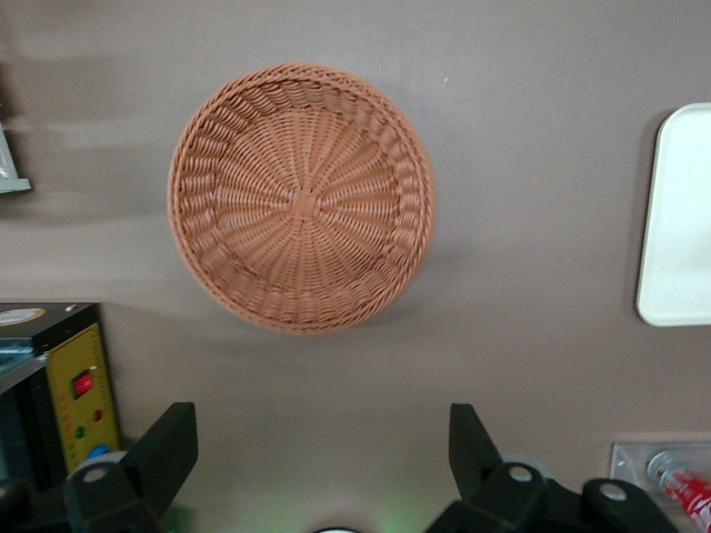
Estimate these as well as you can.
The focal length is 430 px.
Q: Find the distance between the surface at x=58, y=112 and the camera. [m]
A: I'd estimate 0.501 metres.
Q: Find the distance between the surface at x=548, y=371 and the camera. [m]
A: I'd estimate 0.574 metres.
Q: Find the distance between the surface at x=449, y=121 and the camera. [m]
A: I'd estimate 0.497 metres.
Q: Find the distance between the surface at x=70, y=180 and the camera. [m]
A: I'd estimate 0.521 metres.
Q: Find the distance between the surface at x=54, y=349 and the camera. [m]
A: I'd estimate 0.475 metres.
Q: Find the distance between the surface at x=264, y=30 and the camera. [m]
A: I'd estimate 0.476 metres.
